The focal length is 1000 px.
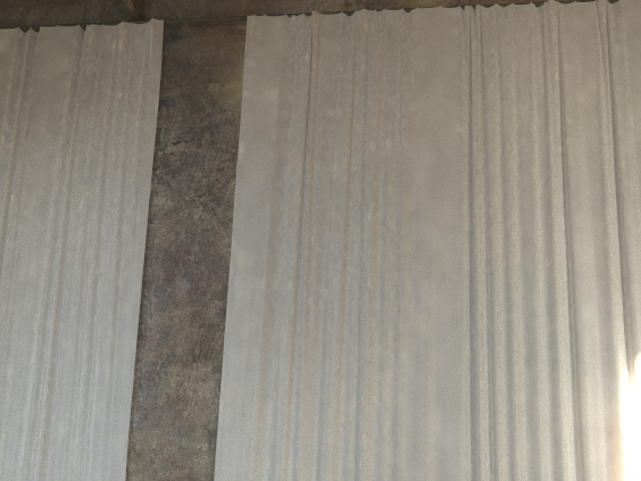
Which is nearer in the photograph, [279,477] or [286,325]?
[279,477]

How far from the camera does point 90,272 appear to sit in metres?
10.9

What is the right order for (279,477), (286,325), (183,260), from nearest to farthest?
(279,477)
(286,325)
(183,260)

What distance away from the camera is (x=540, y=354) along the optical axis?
9805 millimetres

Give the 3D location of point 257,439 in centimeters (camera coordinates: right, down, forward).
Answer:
(-63, 197, 982)

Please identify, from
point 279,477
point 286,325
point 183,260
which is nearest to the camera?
point 279,477

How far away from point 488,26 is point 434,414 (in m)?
4.58

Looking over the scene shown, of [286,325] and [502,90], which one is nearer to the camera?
[286,325]

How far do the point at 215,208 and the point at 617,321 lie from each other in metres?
4.50

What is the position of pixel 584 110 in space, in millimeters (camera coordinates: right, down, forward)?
(2865, -1389, 11018)

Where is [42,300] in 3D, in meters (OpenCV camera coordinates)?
(-2.94, 0.65, 10.82)

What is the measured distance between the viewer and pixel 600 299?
10019 millimetres

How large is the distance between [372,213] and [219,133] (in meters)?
2.12

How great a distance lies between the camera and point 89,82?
12059 mm

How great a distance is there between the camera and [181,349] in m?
10.6

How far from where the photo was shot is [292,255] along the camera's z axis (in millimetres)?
10651

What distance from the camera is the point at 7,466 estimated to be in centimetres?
1004

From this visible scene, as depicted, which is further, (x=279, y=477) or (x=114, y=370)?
(x=114, y=370)

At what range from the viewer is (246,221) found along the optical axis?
35.9 feet

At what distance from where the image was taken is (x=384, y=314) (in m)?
10.2

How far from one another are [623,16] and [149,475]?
719 centimetres

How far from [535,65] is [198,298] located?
4.51m

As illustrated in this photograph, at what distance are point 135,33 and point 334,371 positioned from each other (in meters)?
4.86
